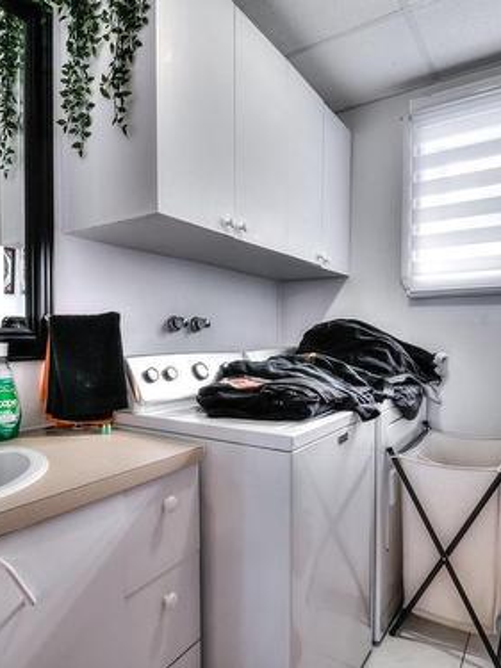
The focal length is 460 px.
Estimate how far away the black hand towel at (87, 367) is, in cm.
139.3
